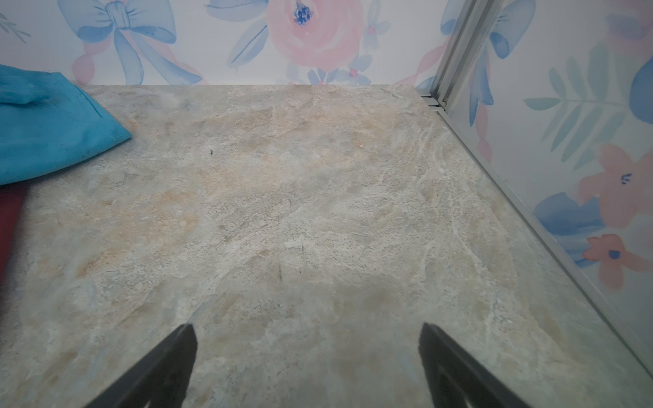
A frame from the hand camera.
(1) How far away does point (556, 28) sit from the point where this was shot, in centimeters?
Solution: 28.8 cm
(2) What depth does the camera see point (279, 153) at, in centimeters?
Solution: 27.2 cm
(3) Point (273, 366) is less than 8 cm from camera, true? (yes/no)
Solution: no
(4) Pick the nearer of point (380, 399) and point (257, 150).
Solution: point (380, 399)
